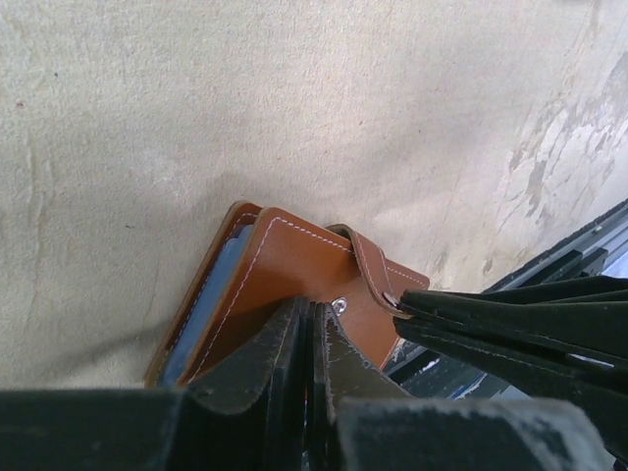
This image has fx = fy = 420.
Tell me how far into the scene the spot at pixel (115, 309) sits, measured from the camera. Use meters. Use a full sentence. From the viewpoint of this photo, the spot at pixel (115, 309) is 0.131 meters away.
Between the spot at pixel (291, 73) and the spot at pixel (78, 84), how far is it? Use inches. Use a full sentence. The vector from the spot at pixel (78, 84) to the spot at pixel (291, 73) has a length of 2.5 inches.
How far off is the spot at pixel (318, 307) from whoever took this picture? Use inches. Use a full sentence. The z-distance from the camera to the spot at pixel (318, 307) is 5.2 inches.
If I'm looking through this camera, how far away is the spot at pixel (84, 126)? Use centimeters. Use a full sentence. From the viewpoint of this photo, the spot at pixel (84, 126) is 10.8 centimeters away.
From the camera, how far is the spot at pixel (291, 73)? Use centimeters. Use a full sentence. From where the picture was taken, the spot at pixel (291, 73) is about 14.0 centimeters away.
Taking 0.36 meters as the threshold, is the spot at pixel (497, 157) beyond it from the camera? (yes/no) no
